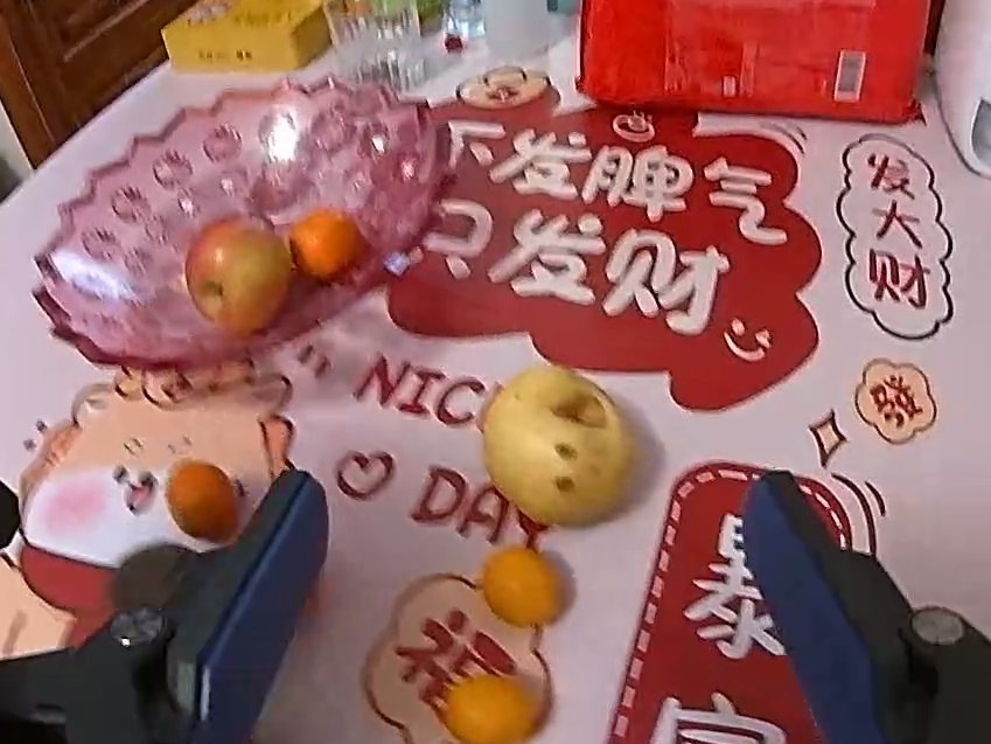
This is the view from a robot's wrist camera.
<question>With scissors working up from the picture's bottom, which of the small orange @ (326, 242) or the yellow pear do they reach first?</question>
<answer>The yellow pear</answer>
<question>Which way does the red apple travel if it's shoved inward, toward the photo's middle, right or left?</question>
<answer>Right</answer>
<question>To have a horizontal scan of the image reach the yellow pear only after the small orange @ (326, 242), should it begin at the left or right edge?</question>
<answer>Left</answer>
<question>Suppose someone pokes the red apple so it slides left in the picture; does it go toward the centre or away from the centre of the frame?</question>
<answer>Away from the centre</answer>
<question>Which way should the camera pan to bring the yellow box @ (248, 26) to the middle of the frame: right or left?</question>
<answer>Left</answer>
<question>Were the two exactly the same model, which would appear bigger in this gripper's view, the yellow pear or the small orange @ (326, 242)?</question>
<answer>The yellow pear</answer>
